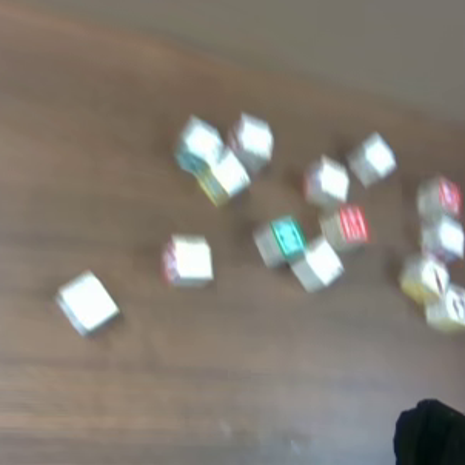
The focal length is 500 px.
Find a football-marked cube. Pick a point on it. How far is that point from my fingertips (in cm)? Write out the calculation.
Where the fingertips would meet: pixel (164, 428), depth ≈ 9.5 cm
Football-marked cube: pixel (86, 304), depth ≈ 37.6 cm
Forward = object depth - fingertip depth = 37.6 - 9.5 = 28.1 cm
Right of the fingertips ≈ -6.1 cm
Down from the fingertips ≈ 0.6 cm
Total distance = √(forward² + right² + down²) = √(28.1² + (-6.1)² + 0.6²) = 28.8 cm
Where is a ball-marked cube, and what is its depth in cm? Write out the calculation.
Position in the image: (187, 257)
Opposite edges: (187, 236), (187, 285)
Size in pixels = 285 - 236 = 49 px
True size ≈ 4.1 cm
Distance from the camera = focal length · true size / size in pixels = 500 · 4.1 / 49 = 41.8 cm
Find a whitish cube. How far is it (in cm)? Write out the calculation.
Position in the image: (316, 270)
Opposite edges: (299, 278), (335, 254)
Size in pixels = √((335 - 299)² + (278 - 254)²) = 43 px
True size ≈ 3.9 cm
Distance from the camera = focal length · true size / size in pixels = 500 · 3.9 / 43 = 45.3 cm
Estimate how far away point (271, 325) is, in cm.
45.3
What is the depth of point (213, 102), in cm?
51.8
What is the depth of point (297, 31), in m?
0.503
